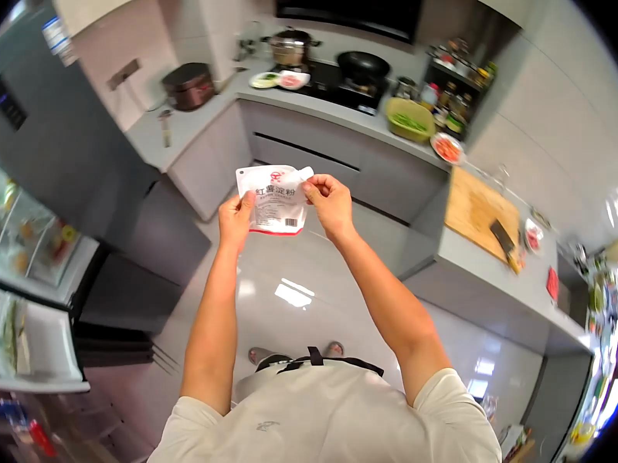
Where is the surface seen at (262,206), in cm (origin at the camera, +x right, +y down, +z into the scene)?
(-10.1, -5.5, 50.5)

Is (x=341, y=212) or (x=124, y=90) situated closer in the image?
(x=341, y=212)

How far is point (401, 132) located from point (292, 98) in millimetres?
614

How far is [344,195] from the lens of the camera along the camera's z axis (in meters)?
0.44

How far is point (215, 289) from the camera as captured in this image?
403 millimetres

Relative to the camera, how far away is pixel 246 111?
1.36 metres

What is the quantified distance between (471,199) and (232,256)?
3.233ft

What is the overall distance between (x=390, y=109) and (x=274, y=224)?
880 mm

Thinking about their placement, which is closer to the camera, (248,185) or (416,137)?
(248,185)

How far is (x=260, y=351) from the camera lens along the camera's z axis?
4.266 ft

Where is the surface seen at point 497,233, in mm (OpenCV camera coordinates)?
(877, 7, 842)

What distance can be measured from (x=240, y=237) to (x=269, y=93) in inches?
44.24

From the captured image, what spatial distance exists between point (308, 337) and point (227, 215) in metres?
1.30

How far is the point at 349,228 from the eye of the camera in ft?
1.36

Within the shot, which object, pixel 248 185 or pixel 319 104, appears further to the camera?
pixel 319 104

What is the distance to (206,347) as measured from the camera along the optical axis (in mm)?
339

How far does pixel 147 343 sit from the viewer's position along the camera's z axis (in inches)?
48.29

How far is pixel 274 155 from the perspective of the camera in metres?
1.75

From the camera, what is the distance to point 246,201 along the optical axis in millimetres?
463

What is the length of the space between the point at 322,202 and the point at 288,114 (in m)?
1.09

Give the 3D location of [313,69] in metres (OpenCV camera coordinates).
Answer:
(0.044, -1.005, 1.220)
